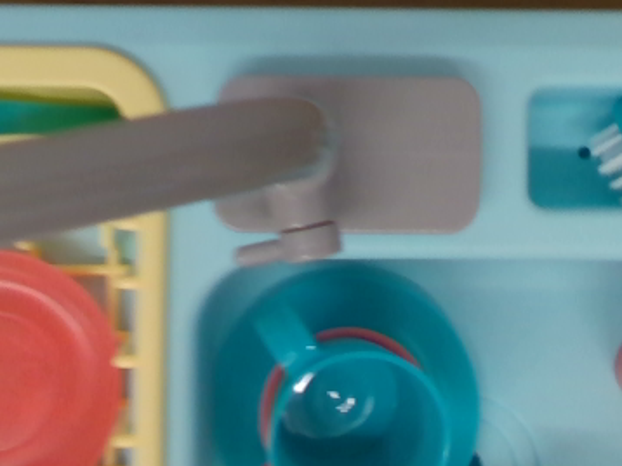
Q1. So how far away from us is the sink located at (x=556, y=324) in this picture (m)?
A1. about 0.411 m

